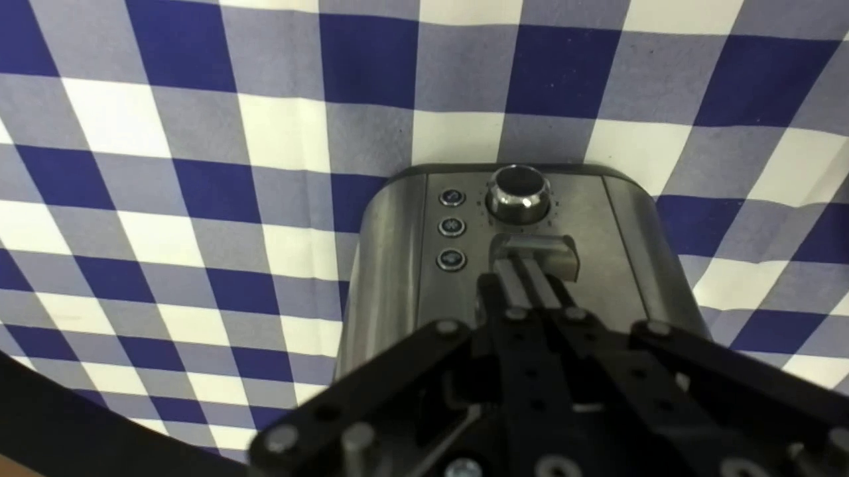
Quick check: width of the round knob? Something like 2.6 cm.
